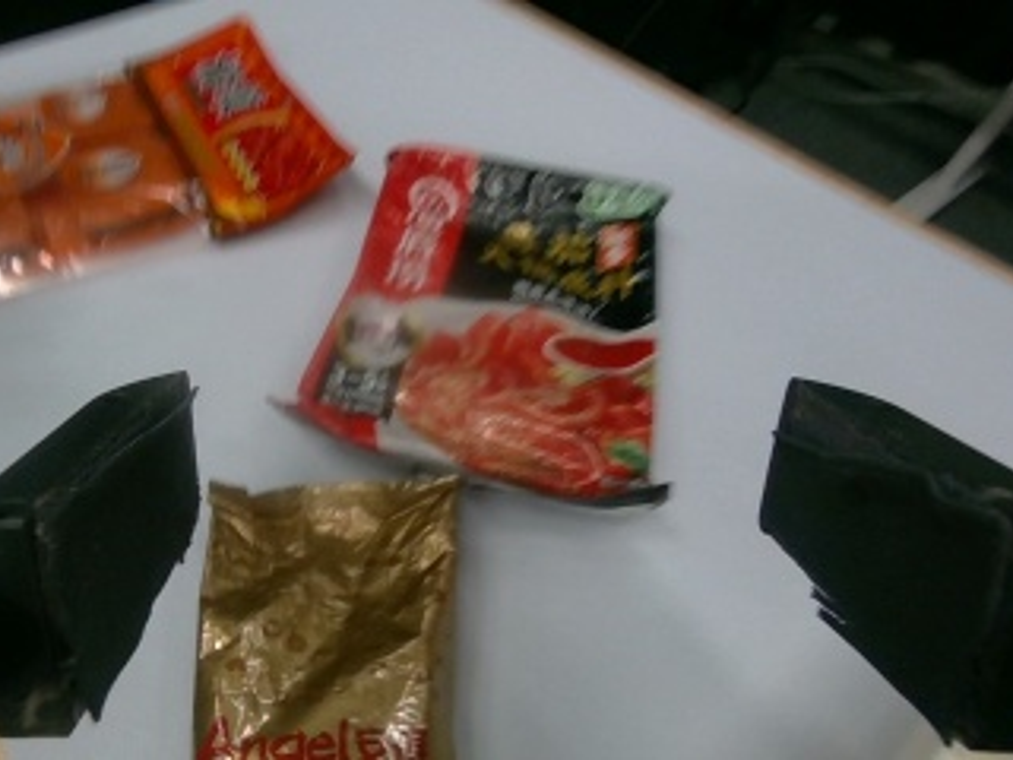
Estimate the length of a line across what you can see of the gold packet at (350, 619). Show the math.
Actual span ≈ 8.0 cm
Opposite edges: (201, 619), (451, 619)
Span in the image = 451 - 201 = 250 px
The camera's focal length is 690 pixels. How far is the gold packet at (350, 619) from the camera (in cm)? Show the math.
Distance = focal length · actual span / span in the image = 690 · 8.0 / 250 = 22.1 cm
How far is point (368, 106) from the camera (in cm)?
44.5
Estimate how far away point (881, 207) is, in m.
0.413
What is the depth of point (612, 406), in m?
0.272
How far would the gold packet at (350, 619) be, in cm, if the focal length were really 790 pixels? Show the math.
Distance = focal length · actual span / span in the image = 790 · 8.0 / 250 = 25.3 cm
